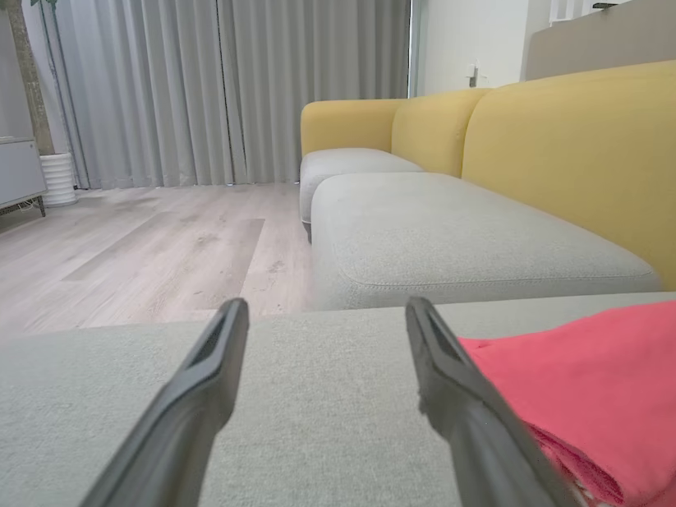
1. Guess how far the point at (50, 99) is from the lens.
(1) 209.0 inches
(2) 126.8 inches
2
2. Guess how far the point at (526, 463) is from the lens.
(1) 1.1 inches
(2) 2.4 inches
2
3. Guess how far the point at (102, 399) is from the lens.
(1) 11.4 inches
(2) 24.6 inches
1
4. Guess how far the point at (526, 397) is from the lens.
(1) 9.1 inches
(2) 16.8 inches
1
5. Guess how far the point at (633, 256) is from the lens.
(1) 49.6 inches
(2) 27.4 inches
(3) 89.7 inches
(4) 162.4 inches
2
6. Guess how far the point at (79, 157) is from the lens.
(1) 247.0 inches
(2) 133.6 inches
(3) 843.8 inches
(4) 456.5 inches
2
